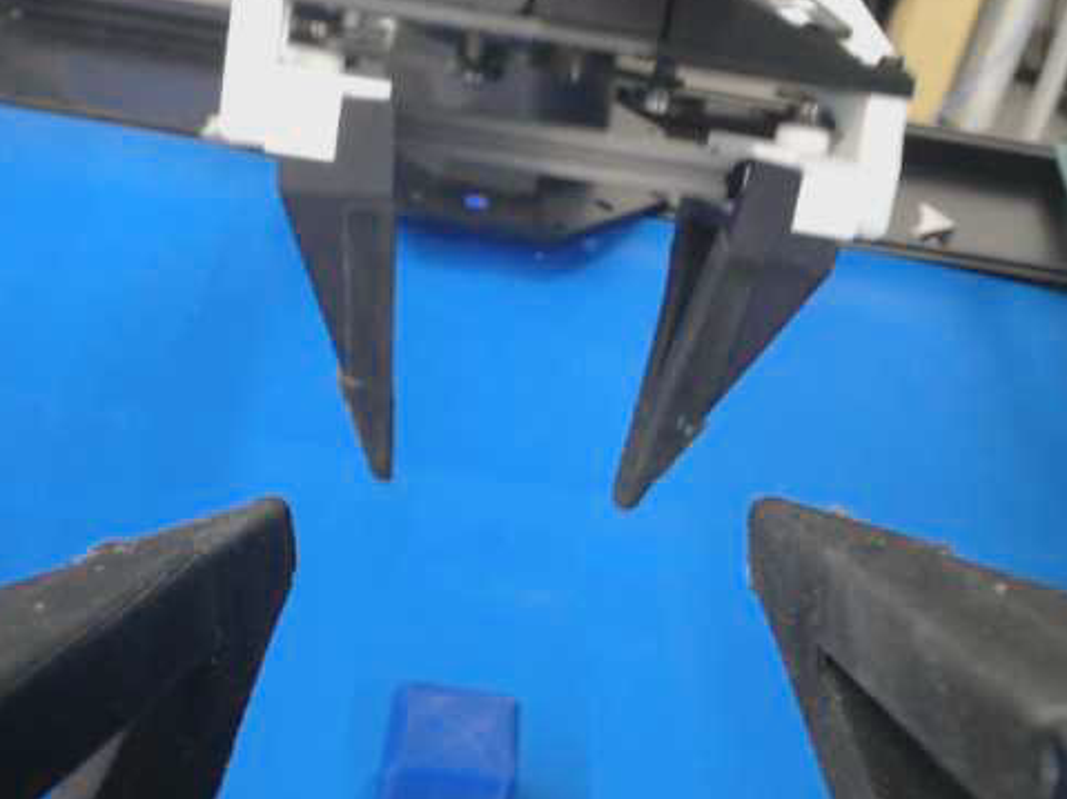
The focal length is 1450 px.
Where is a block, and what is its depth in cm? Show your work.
Pixel: (444, 768)
Opposite edges: (382, 766), (513, 783)
Size in pixels = √((513 - 382)² + (783 - 766)²) = 132 px
Real size ≈ 3.9 cm
Distance from the camera = focal length · real size / size in pixels = 1450 · 3.9 / 132 = 42.8 cm
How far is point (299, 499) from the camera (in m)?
0.589
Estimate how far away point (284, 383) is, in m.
0.651
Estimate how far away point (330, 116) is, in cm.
27.1
